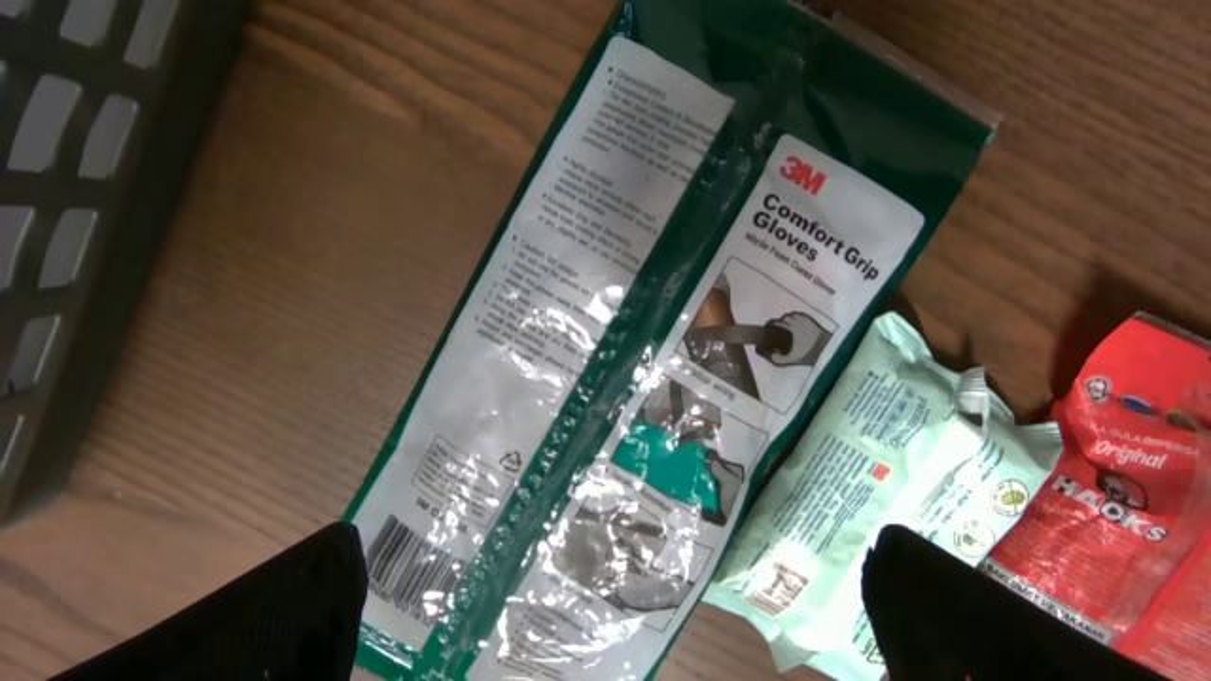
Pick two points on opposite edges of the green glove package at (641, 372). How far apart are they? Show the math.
Actual size ≈ 12.8 cm
Endpoints: (478, 272), (776, 455)
Apparent size = √((776 - 478)² + (455 - 272)²) = 350 px
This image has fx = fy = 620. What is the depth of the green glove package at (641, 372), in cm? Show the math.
Depth = focal length · actual size / apparent size = 620 · 12.8 / 350 = 22.7 cm
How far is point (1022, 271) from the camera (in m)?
0.227
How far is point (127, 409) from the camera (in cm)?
24.9
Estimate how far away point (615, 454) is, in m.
0.224
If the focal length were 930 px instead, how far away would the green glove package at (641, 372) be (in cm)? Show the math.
Depth = focal length · actual size / apparent size = 930 · 12.8 / 350 = 34.0 cm
